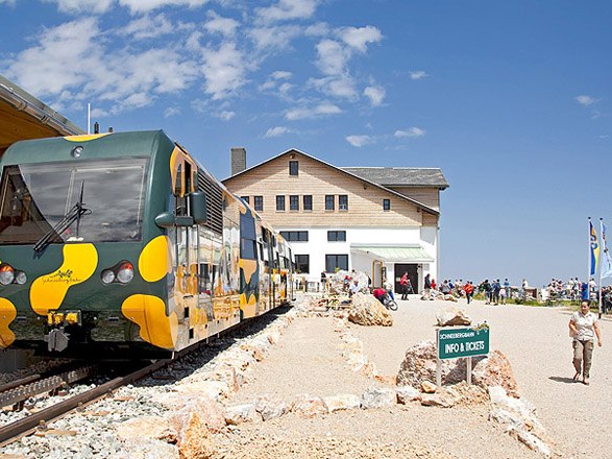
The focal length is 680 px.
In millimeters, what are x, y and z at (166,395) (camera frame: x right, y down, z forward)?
(-1641, 1952, 7899)

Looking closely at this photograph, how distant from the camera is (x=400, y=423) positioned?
7341 mm

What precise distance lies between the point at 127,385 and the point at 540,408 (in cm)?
624

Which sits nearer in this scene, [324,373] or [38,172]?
[38,172]

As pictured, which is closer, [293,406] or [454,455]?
[454,455]

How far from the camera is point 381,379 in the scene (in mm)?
12425

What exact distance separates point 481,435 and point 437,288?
44.8m

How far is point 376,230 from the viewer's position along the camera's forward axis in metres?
52.7

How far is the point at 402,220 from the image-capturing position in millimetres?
52682

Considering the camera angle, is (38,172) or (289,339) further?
(289,339)

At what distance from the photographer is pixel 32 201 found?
8835 millimetres

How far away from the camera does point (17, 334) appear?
8.59 meters

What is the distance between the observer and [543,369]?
48.5 ft

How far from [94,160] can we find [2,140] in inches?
274

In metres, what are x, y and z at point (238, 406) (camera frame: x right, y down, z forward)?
(-0.73, 1.91, 7.31)

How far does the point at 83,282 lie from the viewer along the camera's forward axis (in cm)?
843

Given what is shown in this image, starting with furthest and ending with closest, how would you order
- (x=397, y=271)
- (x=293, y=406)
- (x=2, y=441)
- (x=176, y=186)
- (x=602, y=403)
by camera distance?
1. (x=397, y=271)
2. (x=602, y=403)
3. (x=176, y=186)
4. (x=293, y=406)
5. (x=2, y=441)

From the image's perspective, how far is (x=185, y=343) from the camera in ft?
30.4

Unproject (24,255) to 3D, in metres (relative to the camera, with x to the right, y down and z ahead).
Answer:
(-3.59, 0.33, 8.54)

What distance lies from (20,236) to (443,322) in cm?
1120

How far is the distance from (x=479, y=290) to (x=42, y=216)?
168 ft

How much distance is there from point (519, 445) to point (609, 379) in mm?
8045

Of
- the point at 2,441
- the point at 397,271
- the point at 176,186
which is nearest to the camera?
the point at 2,441
